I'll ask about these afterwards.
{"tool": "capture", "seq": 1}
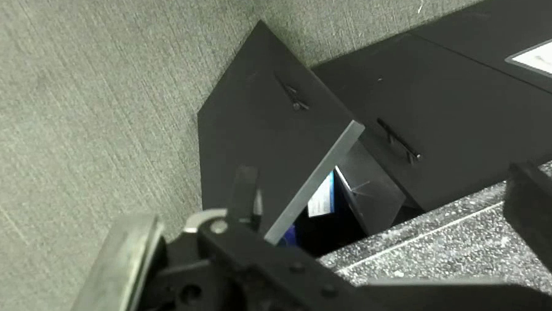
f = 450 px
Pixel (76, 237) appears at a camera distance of 4.7 feet.
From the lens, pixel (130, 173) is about 4.4 feet away.
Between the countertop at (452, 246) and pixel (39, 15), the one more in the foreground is the countertop at (452, 246).
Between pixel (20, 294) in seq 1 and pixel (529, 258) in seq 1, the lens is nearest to pixel (529, 258) in seq 1.
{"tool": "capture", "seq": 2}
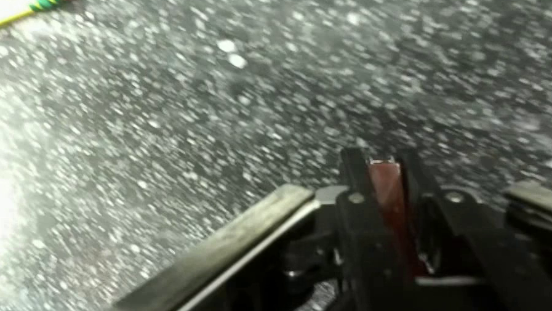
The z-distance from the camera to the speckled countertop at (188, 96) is 0.7 feet.
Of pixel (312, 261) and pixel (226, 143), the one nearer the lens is pixel (312, 261).
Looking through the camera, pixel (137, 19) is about 0.6 feet away.
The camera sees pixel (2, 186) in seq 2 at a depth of 0.8 feet.
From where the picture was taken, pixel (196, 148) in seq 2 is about 0.7 feet away.
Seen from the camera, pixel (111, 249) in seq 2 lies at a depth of 0.9 feet.
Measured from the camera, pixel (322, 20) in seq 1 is 4.1 feet away.
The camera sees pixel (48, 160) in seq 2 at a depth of 0.8 feet.
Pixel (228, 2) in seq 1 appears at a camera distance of 3.9 feet.
